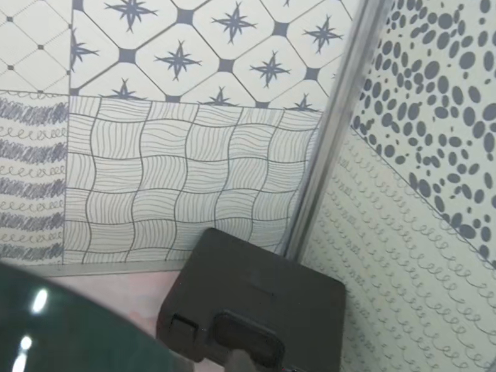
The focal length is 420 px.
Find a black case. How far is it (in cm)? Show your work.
Position in the image: (244, 301)
Edge pixels: (177, 278), (339, 358)
Apparent size = √((339 - 177)² + (358 - 278)²) = 181 px
Physical size ≈ 22.7 cm
Depth = focal length · physical size / apparent size = 420 · 22.7 / 181 = 52.7 cm
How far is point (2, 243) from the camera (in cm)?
62.8
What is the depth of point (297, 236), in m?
0.736
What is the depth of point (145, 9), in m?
0.528
